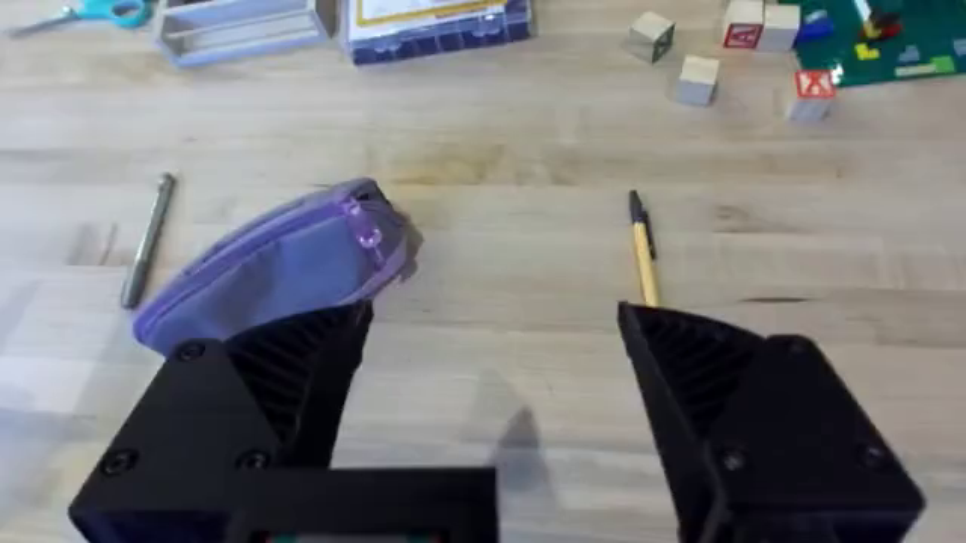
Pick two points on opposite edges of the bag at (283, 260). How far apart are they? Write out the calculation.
Actual size ≈ 19.7 cm
Opposite edges: (152, 299), (408, 225)
Size in pixels = sqrt((408 - 152)^2 + (299 - 225)^2) = 266 px
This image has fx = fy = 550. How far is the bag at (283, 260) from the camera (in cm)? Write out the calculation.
Distance = focal length * actual size / size in pixels = 550 * 19.7 / 266 = 40.7 cm
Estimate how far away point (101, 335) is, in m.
0.50
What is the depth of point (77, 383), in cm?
48.4
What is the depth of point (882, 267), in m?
0.43
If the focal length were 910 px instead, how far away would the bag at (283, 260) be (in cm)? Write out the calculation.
Distance = focal length * actual size / size in pixels = 910 * 19.7 / 266 = 67.4 cm
